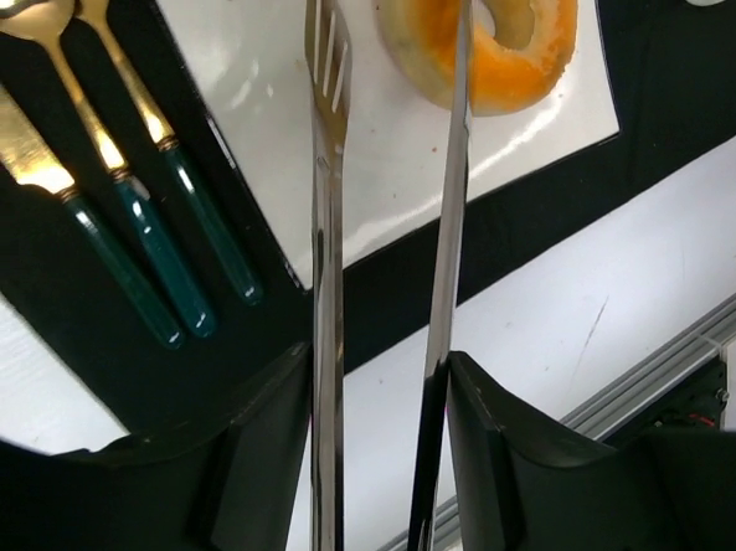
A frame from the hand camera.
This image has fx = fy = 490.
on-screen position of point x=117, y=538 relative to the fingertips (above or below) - below
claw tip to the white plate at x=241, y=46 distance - 147 mm
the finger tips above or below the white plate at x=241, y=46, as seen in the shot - below
